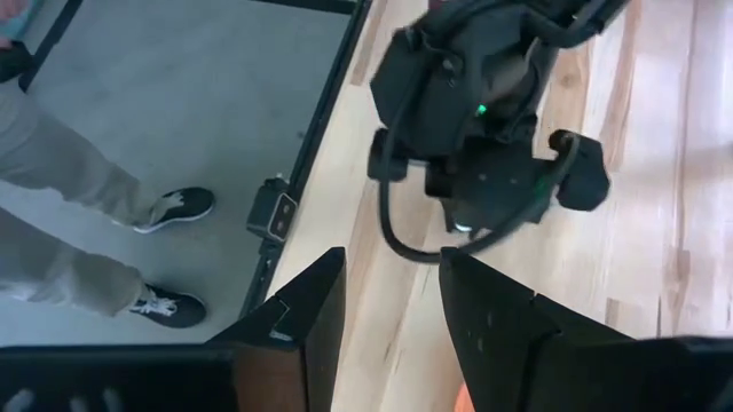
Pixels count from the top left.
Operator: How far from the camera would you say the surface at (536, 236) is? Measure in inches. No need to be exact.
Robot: Around 15 inches
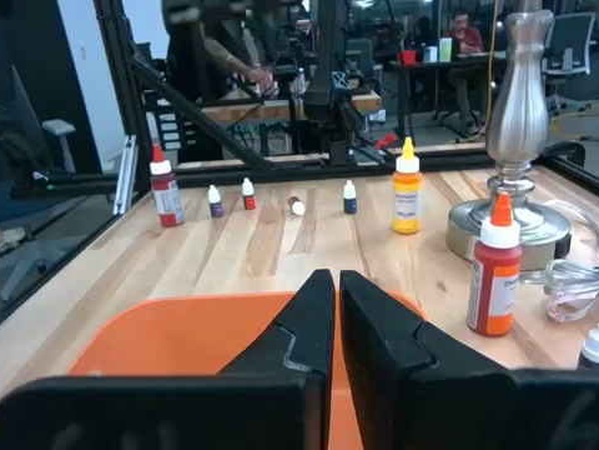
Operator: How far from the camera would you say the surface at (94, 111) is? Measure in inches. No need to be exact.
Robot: Around 97 inches
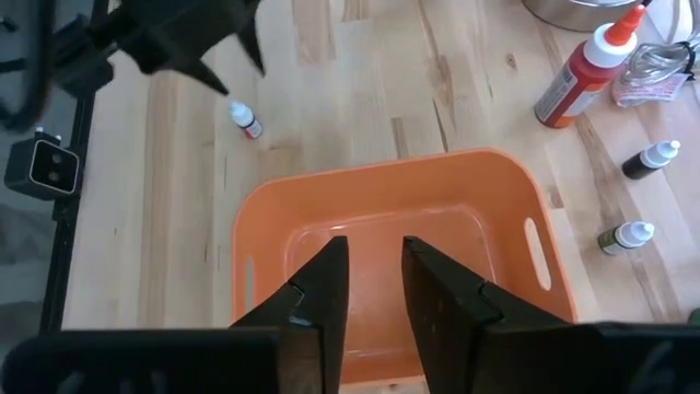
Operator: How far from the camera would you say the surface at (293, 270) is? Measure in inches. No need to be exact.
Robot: Around 12 inches
